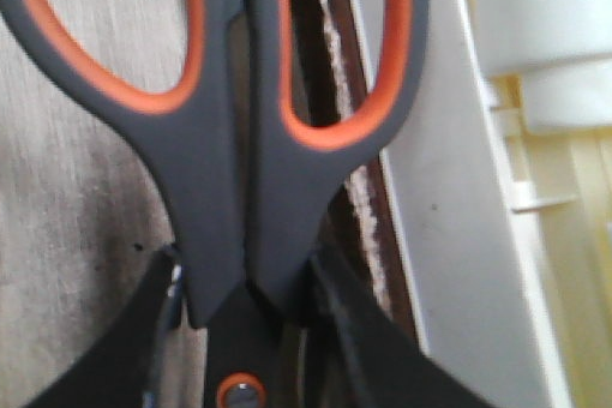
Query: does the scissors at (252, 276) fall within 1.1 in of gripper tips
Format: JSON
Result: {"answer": true}
